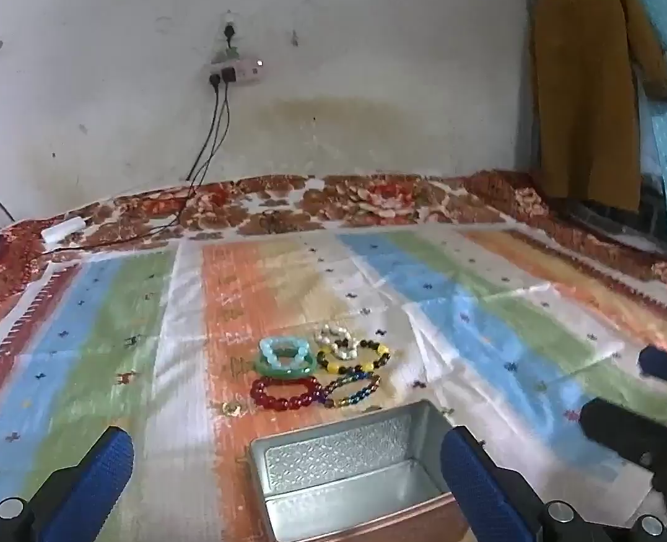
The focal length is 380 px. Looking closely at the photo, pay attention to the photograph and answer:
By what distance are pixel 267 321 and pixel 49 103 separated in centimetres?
109.9

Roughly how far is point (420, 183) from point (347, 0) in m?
0.685

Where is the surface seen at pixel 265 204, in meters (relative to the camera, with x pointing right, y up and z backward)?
(-0.194, 0.197, -1.098)

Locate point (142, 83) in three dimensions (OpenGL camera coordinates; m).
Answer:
(-0.567, 0.614, -0.982)

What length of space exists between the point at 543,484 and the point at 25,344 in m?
0.686

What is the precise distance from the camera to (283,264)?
739 millimetres

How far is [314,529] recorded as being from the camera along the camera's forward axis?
0.743 feet

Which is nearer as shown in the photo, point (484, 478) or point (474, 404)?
point (484, 478)

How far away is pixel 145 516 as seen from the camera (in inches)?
8.58

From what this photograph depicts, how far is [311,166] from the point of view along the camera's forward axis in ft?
4.054

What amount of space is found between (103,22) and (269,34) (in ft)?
1.780

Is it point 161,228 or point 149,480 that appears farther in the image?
point 161,228

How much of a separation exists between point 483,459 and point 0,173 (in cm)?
149.0

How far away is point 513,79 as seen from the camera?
4.260 feet

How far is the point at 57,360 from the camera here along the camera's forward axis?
40.5cm

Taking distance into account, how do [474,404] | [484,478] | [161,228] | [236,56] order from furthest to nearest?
[236,56] > [161,228] > [474,404] > [484,478]

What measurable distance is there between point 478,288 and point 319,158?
0.765m

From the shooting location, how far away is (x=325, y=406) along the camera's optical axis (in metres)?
0.371

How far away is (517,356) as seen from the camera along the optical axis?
459 millimetres

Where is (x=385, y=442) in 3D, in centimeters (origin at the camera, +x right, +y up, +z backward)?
(4.3, -13.1, -27.3)

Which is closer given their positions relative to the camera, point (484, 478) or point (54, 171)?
point (484, 478)

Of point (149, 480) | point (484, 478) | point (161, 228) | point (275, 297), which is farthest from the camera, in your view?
point (161, 228)

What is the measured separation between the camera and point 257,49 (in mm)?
1045
